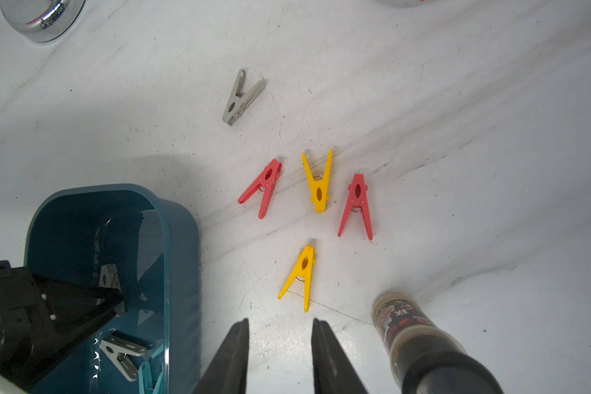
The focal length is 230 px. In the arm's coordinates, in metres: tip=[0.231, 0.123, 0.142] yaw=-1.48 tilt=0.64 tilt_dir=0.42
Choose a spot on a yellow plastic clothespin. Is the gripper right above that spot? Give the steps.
Yellow plastic clothespin: pixel (306, 258)
Where the gripper would land: (314, 279)
Gap right in the image ≈ -0.007 m
Gap up in the image ≈ 0.019 m
Image right, in the arm's axes = (cos(yaw), sin(yaw)) = (cos(-1.48), sin(-1.48)) = (0.091, -0.996)
Image up, in the arm's axes = (-sin(yaw), cos(yaw)) = (0.996, 0.091)
Move = gap right * image right + gap up * image up = -0.007 * (0.091, -0.996) + 0.019 * (0.996, 0.091) = (0.018, 0.009) m
Target = tip + move = (0.231, 0.123) + (0.018, 0.009) = (0.249, 0.132) m
Length of the move = sqrt(0.018^2 + 0.009^2) = 0.02012 m
Lined up (within 0.02 m)? 0.02012 >= 0.02, so no
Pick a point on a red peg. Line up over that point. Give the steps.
Red peg: pixel (356, 200)
Where the gripper would land: (314, 279)
Gap right in the image ≈ 0.039 m
Gap up in the image ≈ 0.068 m
Image right, in the arm's axes = (cos(yaw), sin(yaw)) = (cos(-1.48), sin(-1.48)) = (0.091, -0.996)
Image up, in the arm's axes = (-sin(yaw), cos(yaw)) = (0.996, 0.091)
Move = gap right * image right + gap up * image up = 0.039 * (0.091, -0.996) + 0.068 * (0.996, 0.091) = (0.071, -0.033) m
Target = tip + move = (0.231, 0.123) + (0.071, -0.033) = (0.302, 0.090) m
Length of the move = sqrt(0.071^2 + (-0.033)^2) = 0.078 m
Lined up before moving (within 0.02 m)? 0.078 >= 0.02, so no
